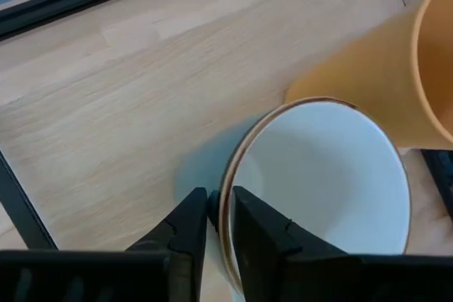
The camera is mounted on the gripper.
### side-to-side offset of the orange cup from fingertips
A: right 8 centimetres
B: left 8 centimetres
A

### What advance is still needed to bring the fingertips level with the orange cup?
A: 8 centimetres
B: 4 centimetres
B

